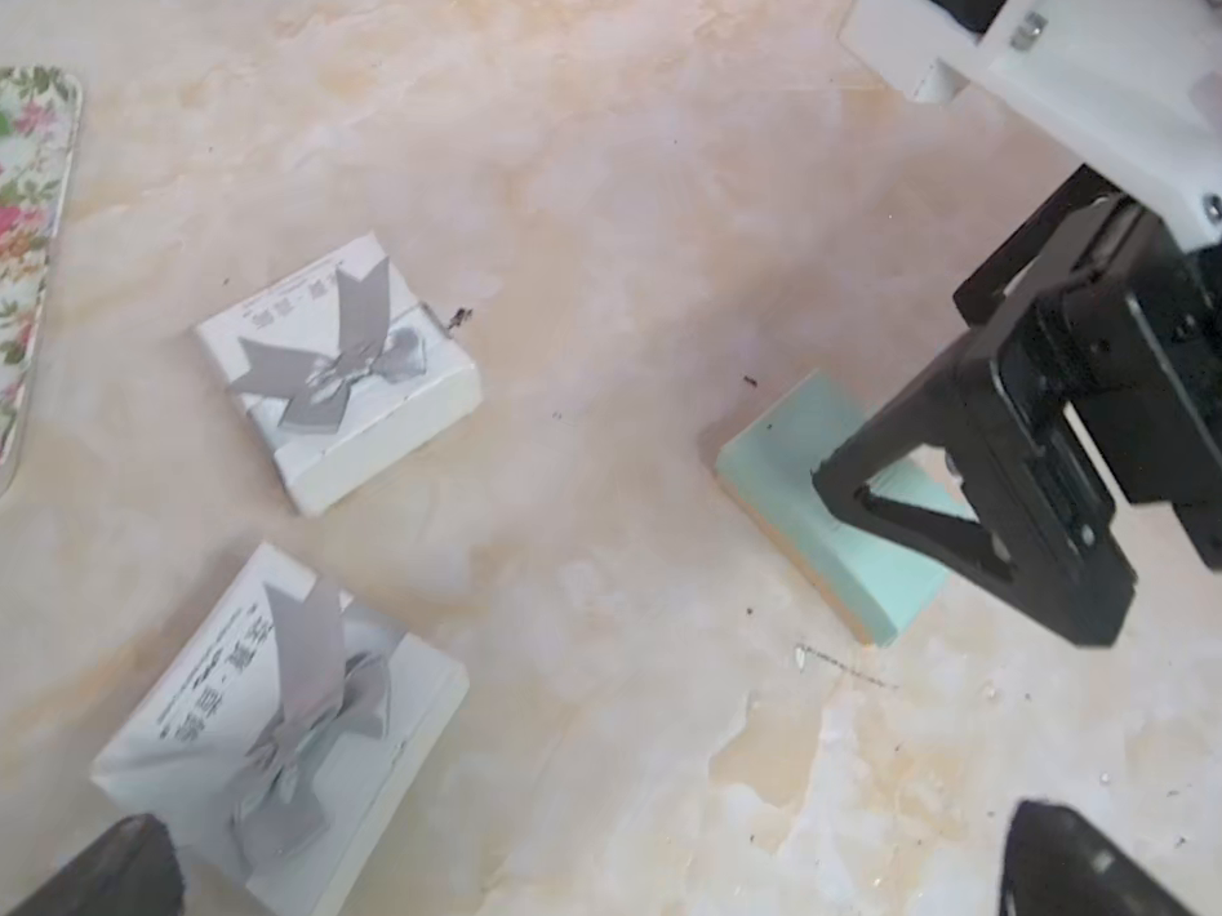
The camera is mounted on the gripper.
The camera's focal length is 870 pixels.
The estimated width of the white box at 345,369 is 7.0 cm.
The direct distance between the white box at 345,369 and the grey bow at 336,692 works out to 10.3 cm.
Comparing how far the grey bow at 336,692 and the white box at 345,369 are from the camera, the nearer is the grey bow.
